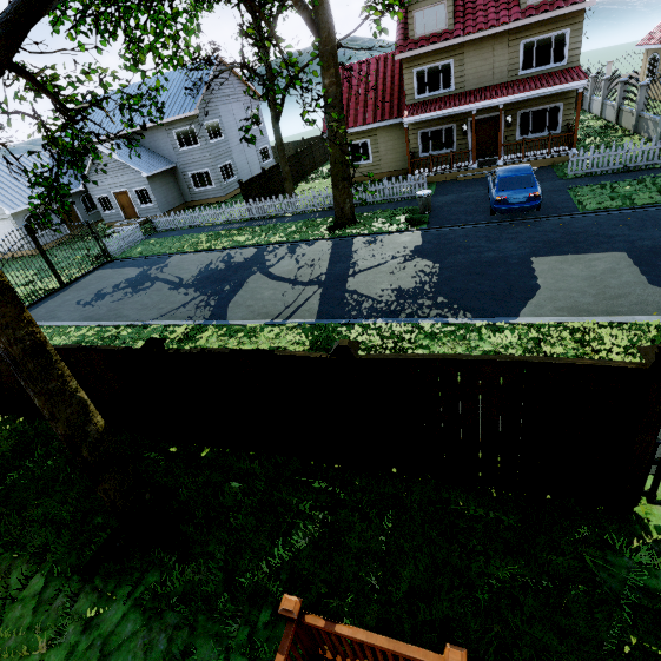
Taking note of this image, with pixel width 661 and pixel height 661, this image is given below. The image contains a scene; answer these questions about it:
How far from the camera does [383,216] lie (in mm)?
17652

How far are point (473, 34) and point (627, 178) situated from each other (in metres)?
9.81

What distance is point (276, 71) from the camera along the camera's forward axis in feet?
21.4

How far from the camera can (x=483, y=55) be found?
18.5 meters

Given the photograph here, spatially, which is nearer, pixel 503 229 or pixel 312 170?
pixel 503 229

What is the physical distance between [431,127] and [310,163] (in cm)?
1282

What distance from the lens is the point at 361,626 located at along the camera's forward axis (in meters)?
4.58

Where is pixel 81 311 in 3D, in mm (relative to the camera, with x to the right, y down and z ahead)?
(-10761, -839, 15820)

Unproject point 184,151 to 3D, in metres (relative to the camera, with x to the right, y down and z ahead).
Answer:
(-10.99, -13.49, 27.33)

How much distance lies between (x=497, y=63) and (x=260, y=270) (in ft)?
51.8

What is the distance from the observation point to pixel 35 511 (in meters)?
6.83

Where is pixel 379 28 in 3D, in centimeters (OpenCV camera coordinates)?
(85, -525, 639)

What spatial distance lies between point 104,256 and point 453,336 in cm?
2083

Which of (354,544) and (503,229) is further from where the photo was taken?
(503,229)

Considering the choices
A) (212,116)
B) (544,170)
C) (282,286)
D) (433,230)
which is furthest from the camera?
(212,116)

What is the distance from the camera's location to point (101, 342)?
1272 cm

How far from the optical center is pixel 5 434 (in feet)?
30.0

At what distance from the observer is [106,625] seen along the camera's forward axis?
5.12 m

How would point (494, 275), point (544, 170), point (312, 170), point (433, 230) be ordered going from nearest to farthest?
point (494, 275), point (433, 230), point (544, 170), point (312, 170)

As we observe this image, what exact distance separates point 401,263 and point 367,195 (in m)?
8.05

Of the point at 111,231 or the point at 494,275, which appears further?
the point at 111,231

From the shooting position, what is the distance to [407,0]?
17.8m

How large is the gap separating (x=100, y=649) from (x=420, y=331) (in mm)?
8183
